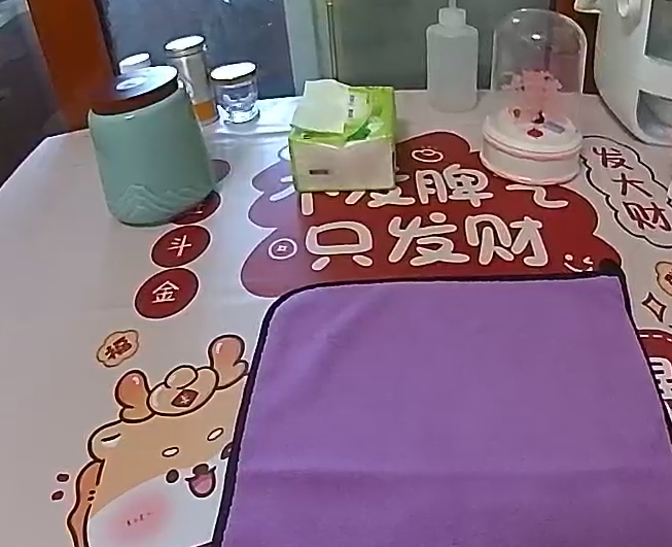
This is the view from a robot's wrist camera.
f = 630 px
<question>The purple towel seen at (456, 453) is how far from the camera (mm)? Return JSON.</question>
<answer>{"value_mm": 370}</answer>
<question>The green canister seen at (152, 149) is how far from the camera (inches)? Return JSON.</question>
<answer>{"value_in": 22}</answer>
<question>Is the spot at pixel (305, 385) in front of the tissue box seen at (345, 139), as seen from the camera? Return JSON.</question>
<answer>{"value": true}</answer>
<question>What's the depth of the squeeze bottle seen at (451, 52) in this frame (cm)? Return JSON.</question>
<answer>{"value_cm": 72}</answer>
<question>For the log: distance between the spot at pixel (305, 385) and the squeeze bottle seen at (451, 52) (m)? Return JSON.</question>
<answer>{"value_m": 0.48}</answer>
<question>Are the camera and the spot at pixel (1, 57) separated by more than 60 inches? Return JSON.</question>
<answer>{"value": false}</answer>
